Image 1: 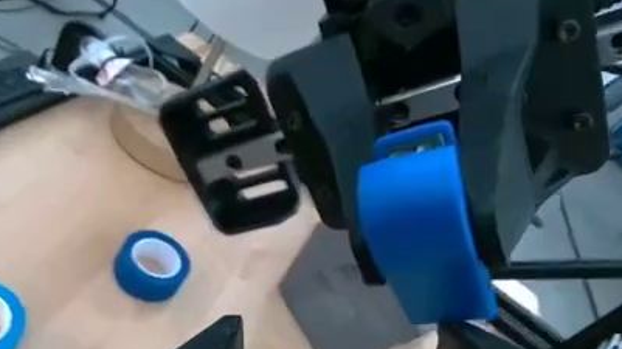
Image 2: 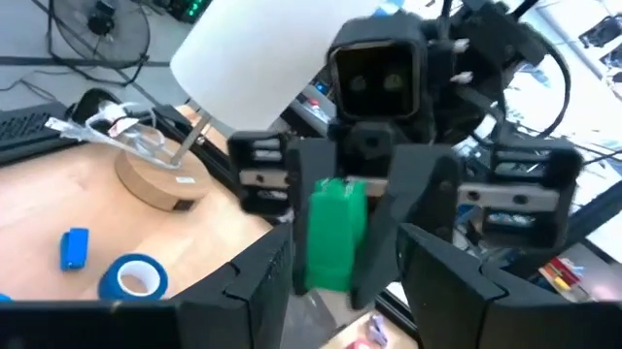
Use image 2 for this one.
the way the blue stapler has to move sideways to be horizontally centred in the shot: right.
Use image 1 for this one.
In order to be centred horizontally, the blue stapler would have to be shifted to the left.
